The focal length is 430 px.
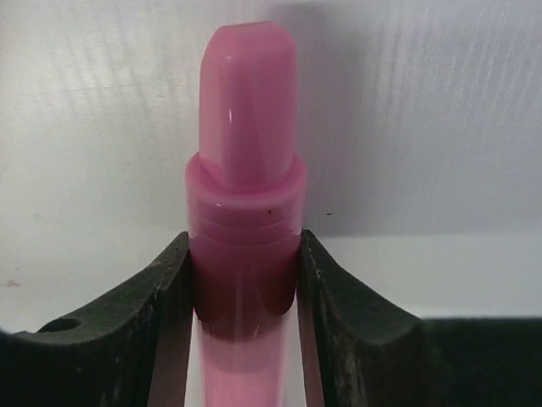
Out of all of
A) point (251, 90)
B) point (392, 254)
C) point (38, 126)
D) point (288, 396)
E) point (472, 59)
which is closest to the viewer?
point (251, 90)

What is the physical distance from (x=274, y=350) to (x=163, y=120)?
0.081 meters

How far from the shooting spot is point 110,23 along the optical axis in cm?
11.3

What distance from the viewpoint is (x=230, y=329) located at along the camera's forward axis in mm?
131

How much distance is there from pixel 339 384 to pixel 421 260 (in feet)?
0.336

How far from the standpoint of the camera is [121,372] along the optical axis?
6.6 centimetres

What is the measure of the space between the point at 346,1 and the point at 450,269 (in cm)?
10.3

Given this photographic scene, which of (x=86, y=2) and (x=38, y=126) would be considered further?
(x=38, y=126)

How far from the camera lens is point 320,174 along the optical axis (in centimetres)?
13.8

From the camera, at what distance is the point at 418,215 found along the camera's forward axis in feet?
0.476

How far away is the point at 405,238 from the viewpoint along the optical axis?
15.2 centimetres

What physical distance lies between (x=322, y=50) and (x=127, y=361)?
87 mm

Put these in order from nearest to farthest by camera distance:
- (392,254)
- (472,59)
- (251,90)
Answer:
(251,90)
(472,59)
(392,254)

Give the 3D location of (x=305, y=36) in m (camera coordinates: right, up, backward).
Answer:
(0.009, 0.044, -0.111)

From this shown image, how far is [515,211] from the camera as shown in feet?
0.462

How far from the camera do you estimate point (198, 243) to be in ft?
0.374

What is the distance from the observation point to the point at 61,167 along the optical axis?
0.144 meters

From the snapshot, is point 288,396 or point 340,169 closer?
point 340,169

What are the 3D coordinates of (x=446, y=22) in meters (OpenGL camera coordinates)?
(0.044, 0.045, -0.106)

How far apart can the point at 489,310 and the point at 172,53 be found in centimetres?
15.0

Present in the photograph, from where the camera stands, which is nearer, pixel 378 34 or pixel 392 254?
pixel 378 34

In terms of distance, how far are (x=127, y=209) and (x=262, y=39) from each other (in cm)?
8.9

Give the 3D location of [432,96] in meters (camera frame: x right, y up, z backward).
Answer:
(0.045, 0.030, -0.119)
